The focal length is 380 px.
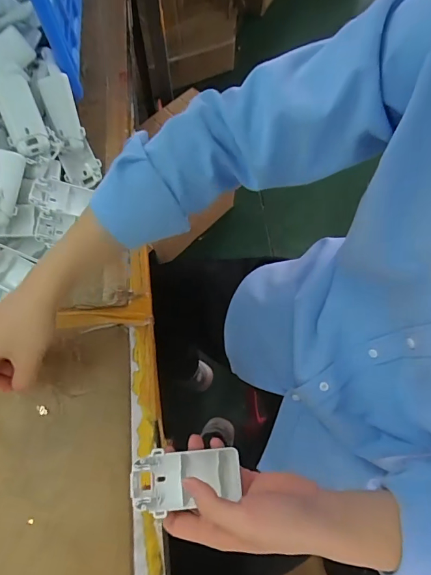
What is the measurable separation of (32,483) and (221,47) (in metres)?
1.52

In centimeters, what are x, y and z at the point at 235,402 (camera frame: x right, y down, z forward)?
(5.4, 32.7, 109.3)

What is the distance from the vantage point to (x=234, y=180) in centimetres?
38.1

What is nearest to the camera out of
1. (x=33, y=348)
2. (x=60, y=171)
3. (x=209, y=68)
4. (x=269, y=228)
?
(x=33, y=348)

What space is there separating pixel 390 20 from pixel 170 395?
0.91 meters

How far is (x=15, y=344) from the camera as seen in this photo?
353 mm

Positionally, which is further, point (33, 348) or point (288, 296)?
point (288, 296)

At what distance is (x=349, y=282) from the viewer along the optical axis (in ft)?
1.53

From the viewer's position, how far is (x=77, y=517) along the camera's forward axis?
0.40 meters

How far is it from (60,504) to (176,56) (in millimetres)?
1399

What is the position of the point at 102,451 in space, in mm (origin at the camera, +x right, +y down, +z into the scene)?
(-127, 184, 422)

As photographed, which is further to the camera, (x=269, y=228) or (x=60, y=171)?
(x=269, y=228)

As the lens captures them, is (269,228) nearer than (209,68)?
Yes

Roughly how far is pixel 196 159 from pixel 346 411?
0.34m

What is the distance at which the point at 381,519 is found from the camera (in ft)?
1.05

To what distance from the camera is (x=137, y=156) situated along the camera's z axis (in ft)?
1.12

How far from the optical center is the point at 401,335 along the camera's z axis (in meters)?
0.41

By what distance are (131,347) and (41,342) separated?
0.375 ft

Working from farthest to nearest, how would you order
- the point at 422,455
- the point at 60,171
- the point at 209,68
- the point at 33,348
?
the point at 209,68 → the point at 60,171 → the point at 422,455 → the point at 33,348

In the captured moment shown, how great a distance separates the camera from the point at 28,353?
0.36m

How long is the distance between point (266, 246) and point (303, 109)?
0.99 m

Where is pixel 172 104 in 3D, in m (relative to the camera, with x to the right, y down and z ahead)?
(-0.125, -0.523, 1.089)

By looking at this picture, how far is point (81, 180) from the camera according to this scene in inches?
20.28
